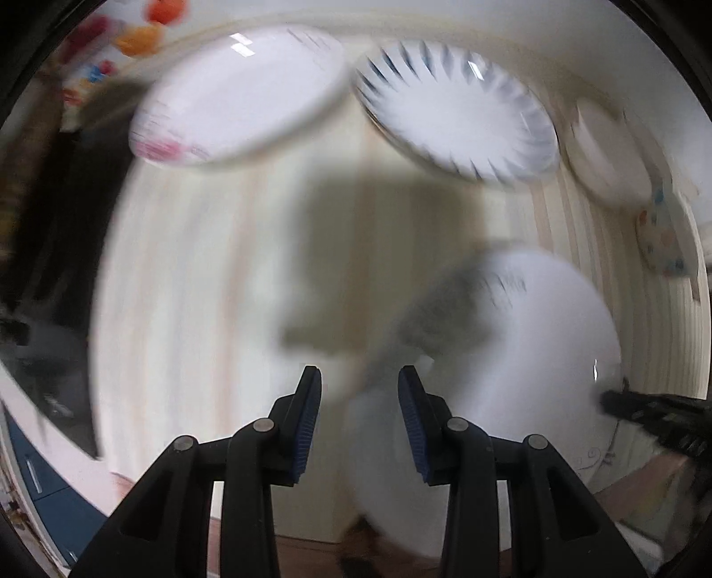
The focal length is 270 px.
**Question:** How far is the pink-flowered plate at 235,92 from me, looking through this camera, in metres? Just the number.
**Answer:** 0.211

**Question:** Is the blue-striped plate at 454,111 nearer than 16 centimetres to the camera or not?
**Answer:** nope

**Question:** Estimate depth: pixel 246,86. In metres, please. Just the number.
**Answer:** 0.212

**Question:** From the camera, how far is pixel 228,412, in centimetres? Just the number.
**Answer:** 17.3

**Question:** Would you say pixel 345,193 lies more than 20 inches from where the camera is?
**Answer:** nope

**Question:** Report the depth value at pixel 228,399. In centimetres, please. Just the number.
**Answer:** 17.4

